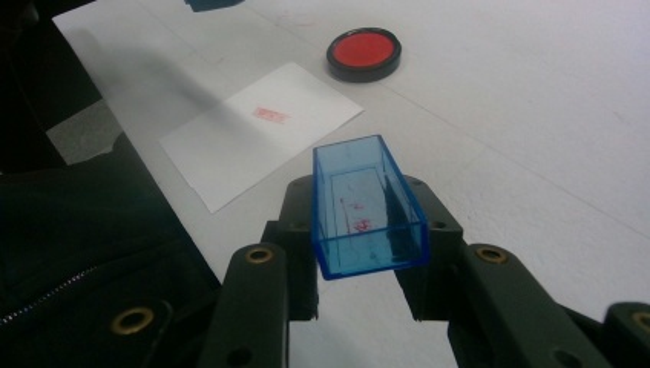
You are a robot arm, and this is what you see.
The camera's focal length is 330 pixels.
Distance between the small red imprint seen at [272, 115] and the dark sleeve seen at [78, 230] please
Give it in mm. 165 millimetres
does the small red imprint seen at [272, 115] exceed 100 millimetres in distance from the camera yes
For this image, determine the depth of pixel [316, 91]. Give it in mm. 300 millimetres
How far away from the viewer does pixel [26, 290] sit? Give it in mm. 184 millimetres
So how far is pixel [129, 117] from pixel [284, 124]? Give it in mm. 157 millimetres
